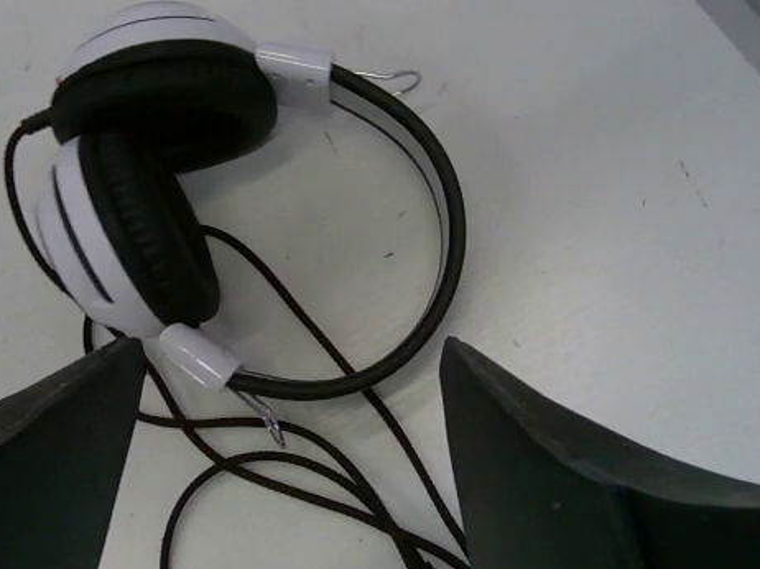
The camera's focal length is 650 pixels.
Query: To reach the headphones from the image centre, should the gripper move towards or away from the image's right edge?
Result: away from
Query: Which way must the camera pan, left or right, for the headphones to leave the frame without ever passing the middle?
Result: right
Query: If the photo is cropped starting at the upper edge, would the white ear cup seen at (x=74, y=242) be removed before the headphones?
Result: no
